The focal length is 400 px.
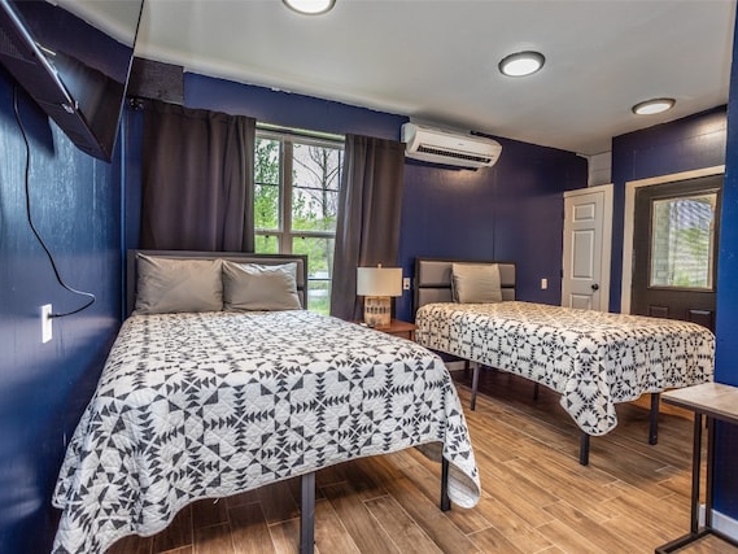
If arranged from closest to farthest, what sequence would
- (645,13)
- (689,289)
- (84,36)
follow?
(84,36), (645,13), (689,289)

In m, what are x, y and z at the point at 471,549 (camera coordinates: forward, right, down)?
(1.55, 0.40, 1.07)

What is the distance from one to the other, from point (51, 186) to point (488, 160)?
3.76 m

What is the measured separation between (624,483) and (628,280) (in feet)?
9.27

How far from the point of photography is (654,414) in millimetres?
2535

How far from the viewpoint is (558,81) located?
10.0ft

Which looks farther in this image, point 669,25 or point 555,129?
point 555,129

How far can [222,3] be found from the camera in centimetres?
221

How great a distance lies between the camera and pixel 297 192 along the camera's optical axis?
356 centimetres

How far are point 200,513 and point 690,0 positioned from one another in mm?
3539

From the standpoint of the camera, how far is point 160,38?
2.59 metres

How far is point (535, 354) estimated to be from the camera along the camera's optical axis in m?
2.51

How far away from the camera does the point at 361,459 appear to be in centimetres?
228

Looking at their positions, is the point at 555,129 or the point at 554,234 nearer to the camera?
the point at 555,129

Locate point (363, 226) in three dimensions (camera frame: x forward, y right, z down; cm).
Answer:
(363, -5, -46)

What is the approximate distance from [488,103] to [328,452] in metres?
3.24

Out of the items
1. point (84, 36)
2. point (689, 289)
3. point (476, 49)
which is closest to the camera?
point (84, 36)

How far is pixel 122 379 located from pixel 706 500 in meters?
2.35

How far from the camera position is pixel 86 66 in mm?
1086

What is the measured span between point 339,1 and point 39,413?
231cm

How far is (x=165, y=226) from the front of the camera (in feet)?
9.69

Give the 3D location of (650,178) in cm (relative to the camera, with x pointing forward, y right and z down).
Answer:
(406, 288, -101)

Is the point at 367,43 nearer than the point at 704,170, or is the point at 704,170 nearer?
the point at 367,43
